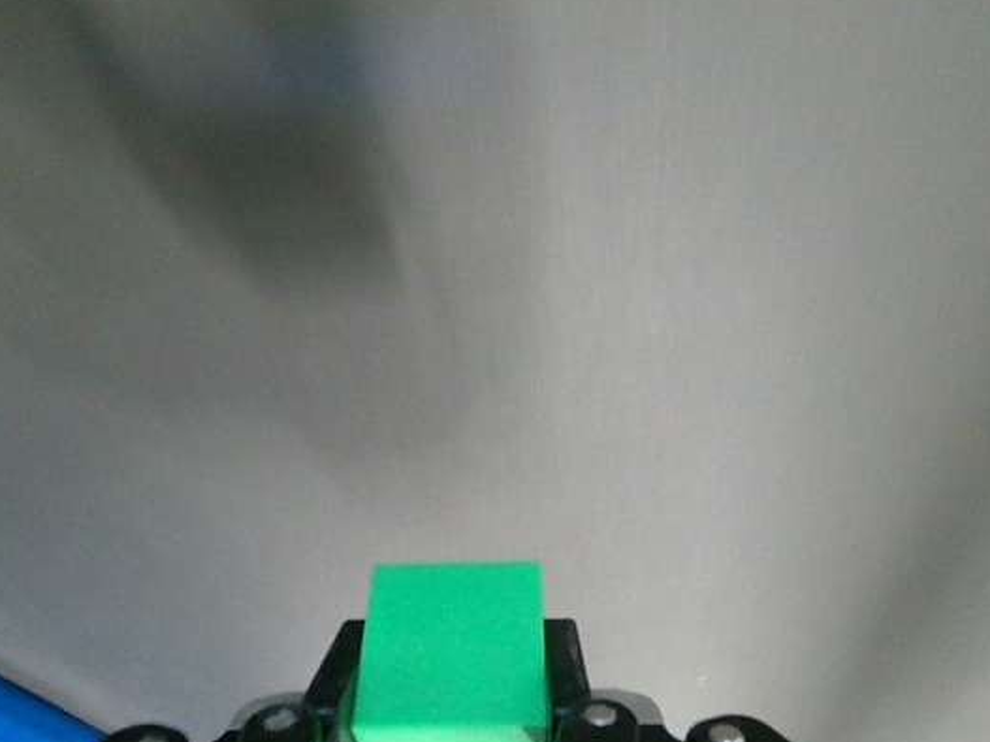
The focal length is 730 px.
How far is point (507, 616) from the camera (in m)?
0.138
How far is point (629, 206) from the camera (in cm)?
18.5
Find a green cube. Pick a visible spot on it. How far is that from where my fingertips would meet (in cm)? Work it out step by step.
Where the fingertips would meet: at (460, 692), depth ≈ 16.4 cm
Green cube: at (452, 677), depth ≈ 12.9 cm
Forward = object depth - fingertip depth = 12.9 - 16.4 = -3.5 cm
Right of the fingertips ≈ 0.1 cm
Down from the fingertips ≈ -1.6 cm
Distance = sqrt(forward^2 + right^2 + down^2) = sqrt((-3.5)^2 + 0.1^2 + (-1.6)^2) = 3.8 cm
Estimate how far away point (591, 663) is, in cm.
38.6
